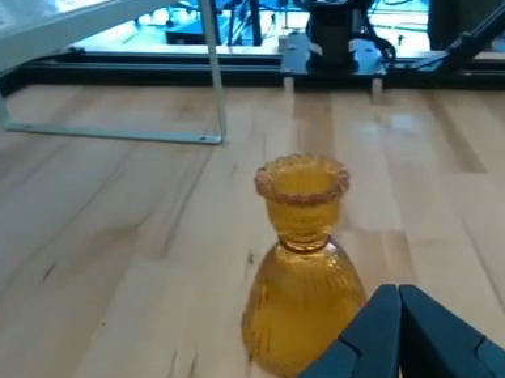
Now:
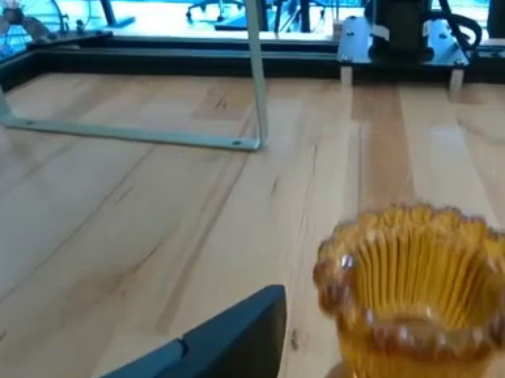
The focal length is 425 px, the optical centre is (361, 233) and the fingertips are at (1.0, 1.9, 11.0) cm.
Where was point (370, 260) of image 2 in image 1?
[282, 179]
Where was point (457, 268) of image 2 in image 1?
[323, 179]
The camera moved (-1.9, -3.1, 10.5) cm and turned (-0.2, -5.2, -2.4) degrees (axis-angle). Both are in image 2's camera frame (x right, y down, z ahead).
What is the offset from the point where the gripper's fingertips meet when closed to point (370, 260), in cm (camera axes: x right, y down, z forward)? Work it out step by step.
Same point in image 1: (282, 179)
Lens distortion: small
With the camera's turn undone = (282, 179) rotated by (0.2, 5.2, 2.4) degrees = (324, 176)
Disparity in y = 176 - 260 = -84 px
Pixels from centre = 176 - 233 = -57 px
Depth = (focal length * move down - pixels from centre * move ahead) / disparity = (425 * (-3.1) - (-57) * 10.5) / (-84) = (-1317.5 - (-598.5)) / (-84) = -719 / (-84) = 8.6 cm
Right of the camera = (x - centre x) * depth / focal length = (370 - 361) * 8.6 / 425 = 0.2 cm
Down from the camera = (y - centre y) * depth / focal length = (260 - 233) * 8.6 / 425 = 0.5 cm
From the fingertips = (right, down, depth) - fingertips = (0.2, 0.5, 8.6) - (1.0, 1.9, 11.0) = (-0.8, -1.4, -2.4) cm
Would the fingertips close on that exact spot? no
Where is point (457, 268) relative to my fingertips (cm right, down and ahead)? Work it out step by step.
Same point in image 1: (323, 179)
Lens distortion: small
With the camera's turn undone = (323, 179) rotated by (0.2, 5.2, 2.4) degrees = (364, 177)
Disparity in x = 364 - 457 = -93 px
Pixels from centre = 364 - 361 = 3 px
Depth = (focal length * move right - pixels from centre * move ahead) / disparity = (425 * (-1.9) - 3 * 10.5) / (-93) = (-807.5 - 31.5) / (-93) = -839 / (-93) = 9.0 cm
Right of the camera = (x - centre x) * depth / focal length = (457 - 361) * 9.0 / 425 = 2.0 cm
Down from the camera = (y - centre y) * depth / focal length = (268 - 233) * 9.0 / 425 = 0.7 cm
From the fingertips = (right, down, depth) - fingertips = (2.0, 0.7, 9.0) - (1.0, 1.9, 11.0) = (1.0, -1.2, -2.0) cm
Would the fingertips close on that exact spot? maybe
